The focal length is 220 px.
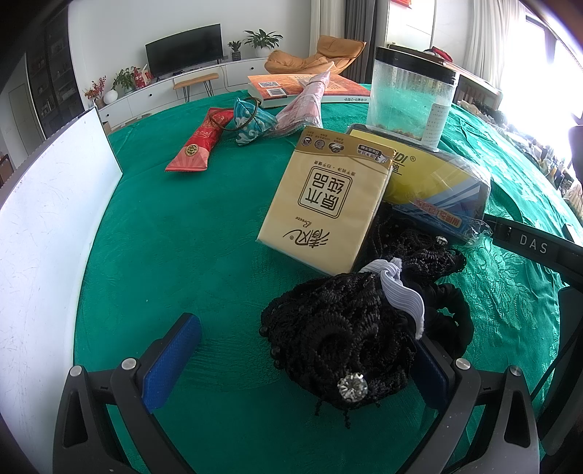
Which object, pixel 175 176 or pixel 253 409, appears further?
pixel 175 176

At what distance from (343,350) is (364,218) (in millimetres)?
62

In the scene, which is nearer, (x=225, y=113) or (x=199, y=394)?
(x=199, y=394)

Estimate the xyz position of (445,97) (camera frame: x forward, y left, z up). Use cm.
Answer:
(13.3, -13.7, 14.0)

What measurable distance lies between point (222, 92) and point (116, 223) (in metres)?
2.632

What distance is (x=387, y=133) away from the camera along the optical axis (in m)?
0.137

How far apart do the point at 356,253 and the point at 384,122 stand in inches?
6.33

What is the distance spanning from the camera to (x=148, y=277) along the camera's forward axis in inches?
5.01

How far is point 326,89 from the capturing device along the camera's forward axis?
305 millimetres

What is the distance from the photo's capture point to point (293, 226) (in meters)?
0.116

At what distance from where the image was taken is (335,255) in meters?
0.107

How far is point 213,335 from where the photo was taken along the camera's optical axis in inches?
4.26

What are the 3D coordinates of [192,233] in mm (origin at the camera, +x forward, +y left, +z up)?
(149, 73, 13)

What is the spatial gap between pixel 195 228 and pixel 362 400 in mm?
147

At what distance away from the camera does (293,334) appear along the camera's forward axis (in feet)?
0.270

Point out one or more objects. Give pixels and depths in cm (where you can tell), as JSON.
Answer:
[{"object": "green tablecloth", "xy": [182, 226], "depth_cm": 15.3}, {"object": "small rhinestone", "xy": [352, 387], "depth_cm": 6.2}, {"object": "pink packet", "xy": [306, 102], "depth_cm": 21.6}, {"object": "book", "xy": [284, 85], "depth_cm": 31.0}, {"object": "red pouch", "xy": [198, 142], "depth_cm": 19.1}, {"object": "white elastic band", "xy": [400, 291]}]

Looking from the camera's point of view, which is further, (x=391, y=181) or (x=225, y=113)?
(x=225, y=113)

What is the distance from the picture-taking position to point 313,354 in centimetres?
7.1
